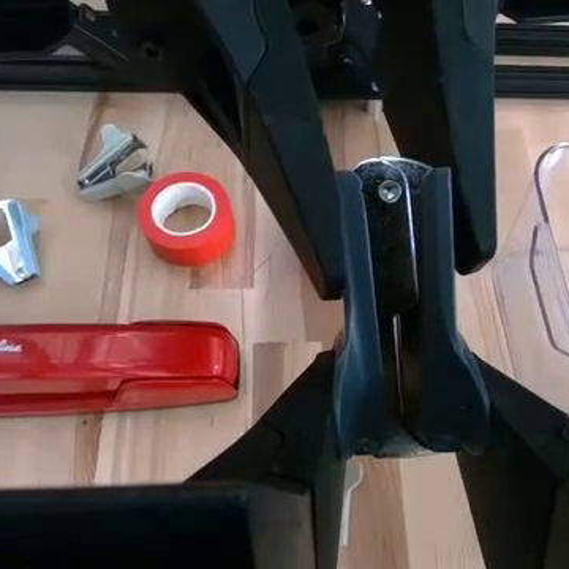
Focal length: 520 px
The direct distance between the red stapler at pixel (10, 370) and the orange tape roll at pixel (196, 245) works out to 12.7 centimeters.
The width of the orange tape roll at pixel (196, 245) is 5.9 centimeters.
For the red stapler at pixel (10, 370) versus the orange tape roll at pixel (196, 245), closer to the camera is the red stapler.
